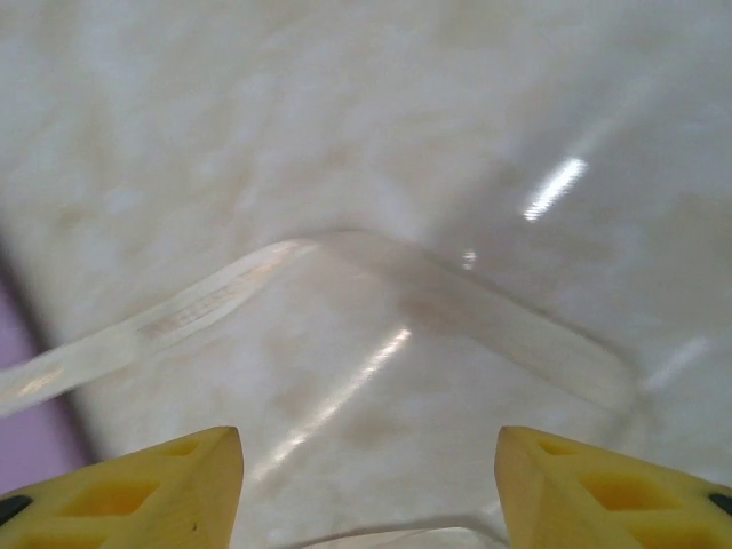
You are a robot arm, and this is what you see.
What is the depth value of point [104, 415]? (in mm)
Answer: 267
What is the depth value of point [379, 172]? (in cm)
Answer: 21.0
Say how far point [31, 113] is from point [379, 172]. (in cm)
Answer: 21.5
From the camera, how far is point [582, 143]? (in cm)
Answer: 18.6
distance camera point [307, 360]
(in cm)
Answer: 22.8
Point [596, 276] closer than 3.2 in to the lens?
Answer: no
